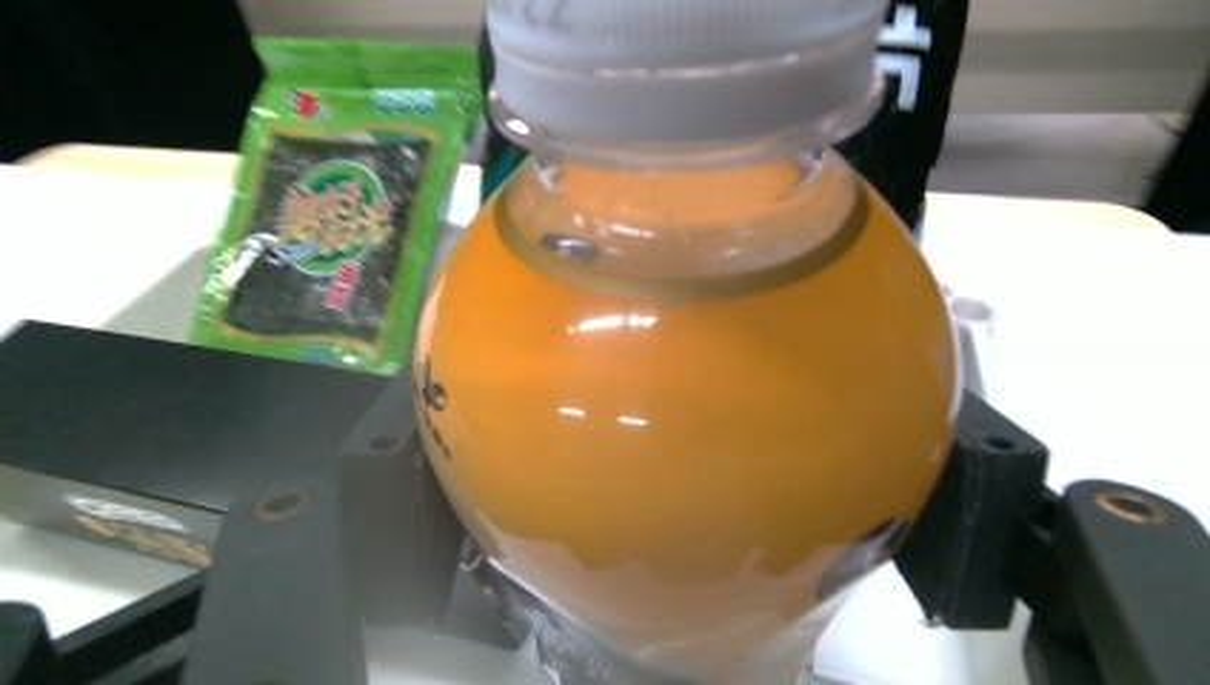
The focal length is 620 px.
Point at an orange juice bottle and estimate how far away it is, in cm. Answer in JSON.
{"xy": [686, 363], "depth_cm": 5.3}
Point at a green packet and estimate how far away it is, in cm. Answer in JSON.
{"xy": [366, 107], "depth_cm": 26.0}
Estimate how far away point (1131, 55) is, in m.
1.045
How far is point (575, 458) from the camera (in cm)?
5.3
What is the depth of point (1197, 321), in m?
0.236
